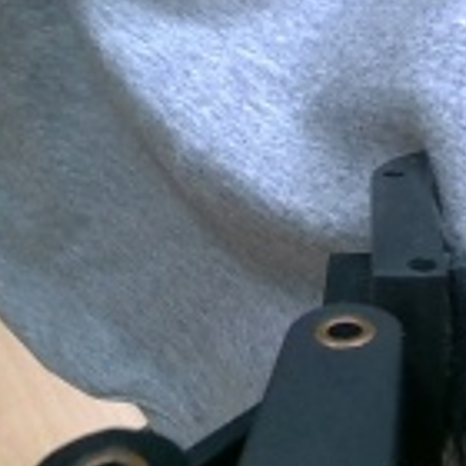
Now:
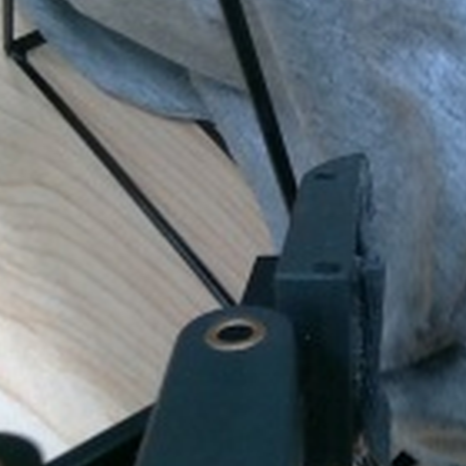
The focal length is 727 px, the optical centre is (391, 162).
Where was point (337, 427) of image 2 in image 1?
on the gripper
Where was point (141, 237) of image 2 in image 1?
out of view
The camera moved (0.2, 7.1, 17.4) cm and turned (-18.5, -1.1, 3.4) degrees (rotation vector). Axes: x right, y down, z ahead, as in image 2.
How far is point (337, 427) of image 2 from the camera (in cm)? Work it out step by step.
Match in image 1: it moves with the camera, so can't triangulate
Estimated depth ≈ 7.5 cm
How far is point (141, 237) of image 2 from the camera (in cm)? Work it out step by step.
Match in image 1: out of view, so can't triangulate
Estimated depth ≈ 22.0 cm
